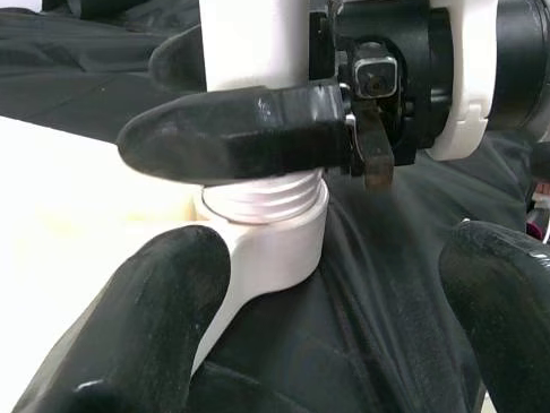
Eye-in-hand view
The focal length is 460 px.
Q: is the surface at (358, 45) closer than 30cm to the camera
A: yes
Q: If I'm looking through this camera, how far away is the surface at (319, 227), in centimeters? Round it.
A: roughly 17cm
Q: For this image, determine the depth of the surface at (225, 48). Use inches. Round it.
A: roughly 5in
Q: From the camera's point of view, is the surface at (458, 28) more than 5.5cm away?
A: yes
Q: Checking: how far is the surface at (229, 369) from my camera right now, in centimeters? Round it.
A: roughly 15cm
